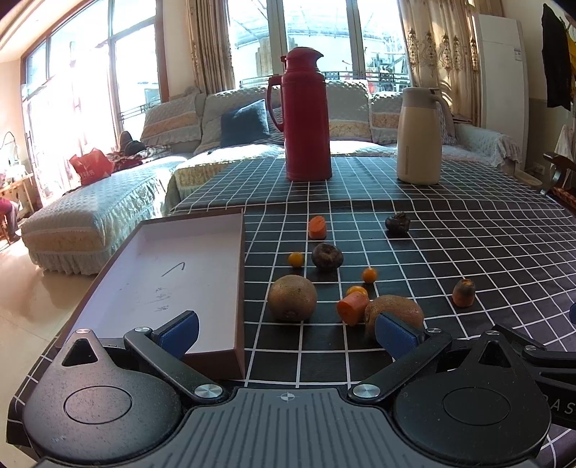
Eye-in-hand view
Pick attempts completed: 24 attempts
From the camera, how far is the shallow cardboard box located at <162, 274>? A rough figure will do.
About 0.36 meters
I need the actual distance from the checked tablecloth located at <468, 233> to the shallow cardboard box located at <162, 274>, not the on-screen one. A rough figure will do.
About 0.52 meters
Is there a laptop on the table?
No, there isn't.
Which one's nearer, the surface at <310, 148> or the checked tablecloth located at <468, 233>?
The checked tablecloth located at <468, 233>
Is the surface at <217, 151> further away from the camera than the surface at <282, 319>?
Yes
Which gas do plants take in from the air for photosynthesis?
Carbon dioxide
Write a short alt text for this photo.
A black robot gripper over a table with a dark checked cloth, an open white-lined tray, and several round fruit-like items.
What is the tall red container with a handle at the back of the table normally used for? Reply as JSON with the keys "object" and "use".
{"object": "tall red jug or flask", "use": "holding and pouring drinks"}
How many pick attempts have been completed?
24 attempts
